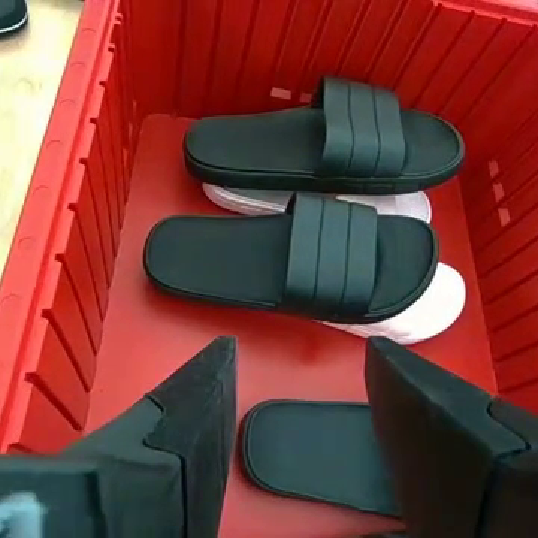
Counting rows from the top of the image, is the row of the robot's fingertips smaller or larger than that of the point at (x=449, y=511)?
smaller
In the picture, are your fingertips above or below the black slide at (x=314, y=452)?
above
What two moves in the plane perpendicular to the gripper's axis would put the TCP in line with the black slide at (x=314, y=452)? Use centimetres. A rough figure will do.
4 cm right and 22 cm down
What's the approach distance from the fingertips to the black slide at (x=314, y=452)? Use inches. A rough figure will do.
9 in
